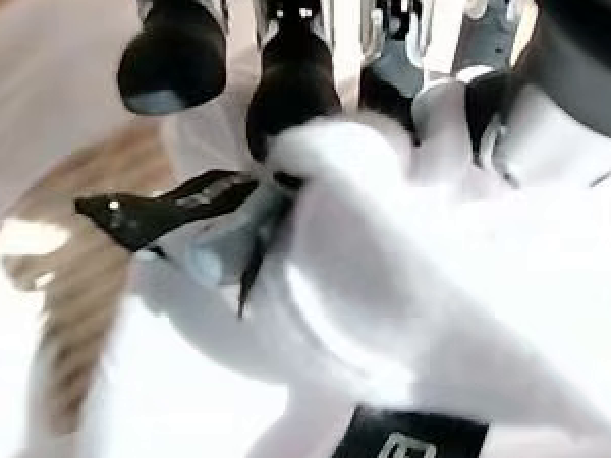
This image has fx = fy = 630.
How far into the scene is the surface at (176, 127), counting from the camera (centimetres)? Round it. 15 cm.
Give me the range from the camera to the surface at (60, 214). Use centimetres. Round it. 17 cm.
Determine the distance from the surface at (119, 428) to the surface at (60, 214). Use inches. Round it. 2 in.
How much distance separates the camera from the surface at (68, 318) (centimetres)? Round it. 17 cm.
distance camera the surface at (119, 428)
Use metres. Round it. 0.14 m.
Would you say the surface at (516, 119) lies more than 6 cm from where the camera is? Yep.
